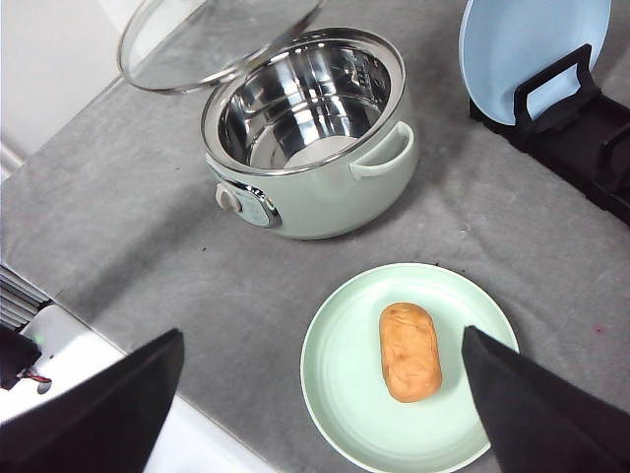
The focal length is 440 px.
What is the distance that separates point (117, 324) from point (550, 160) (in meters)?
0.548

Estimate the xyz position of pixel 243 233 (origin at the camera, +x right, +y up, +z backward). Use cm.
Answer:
(-10.5, 0.3, -58.1)

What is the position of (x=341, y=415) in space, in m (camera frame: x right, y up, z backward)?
(0.016, -0.167, -0.415)

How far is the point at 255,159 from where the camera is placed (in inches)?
21.90

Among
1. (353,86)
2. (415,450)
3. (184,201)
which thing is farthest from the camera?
(184,201)

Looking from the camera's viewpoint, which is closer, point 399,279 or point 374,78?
point 399,279

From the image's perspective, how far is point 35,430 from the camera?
2.94 inches

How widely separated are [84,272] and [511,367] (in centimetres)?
63.9

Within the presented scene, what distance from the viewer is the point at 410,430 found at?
0.395 m

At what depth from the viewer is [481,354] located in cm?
11.2

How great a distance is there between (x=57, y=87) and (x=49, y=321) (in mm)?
1131

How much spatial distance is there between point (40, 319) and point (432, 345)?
0.510m

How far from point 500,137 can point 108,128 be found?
66.1 cm

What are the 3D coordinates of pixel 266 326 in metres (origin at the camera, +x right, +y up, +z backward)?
(-0.064, -0.102, -0.496)

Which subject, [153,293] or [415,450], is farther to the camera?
[153,293]

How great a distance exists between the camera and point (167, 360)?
11.2 cm

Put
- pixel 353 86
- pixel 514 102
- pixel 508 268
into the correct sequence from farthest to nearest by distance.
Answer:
1. pixel 353 86
2. pixel 514 102
3. pixel 508 268

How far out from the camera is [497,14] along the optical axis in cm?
48.4

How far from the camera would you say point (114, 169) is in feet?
2.405

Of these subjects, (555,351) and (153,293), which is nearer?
(555,351)

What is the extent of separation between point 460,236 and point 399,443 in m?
0.224

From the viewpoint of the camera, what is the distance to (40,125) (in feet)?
4.694

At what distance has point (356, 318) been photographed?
46.3 cm
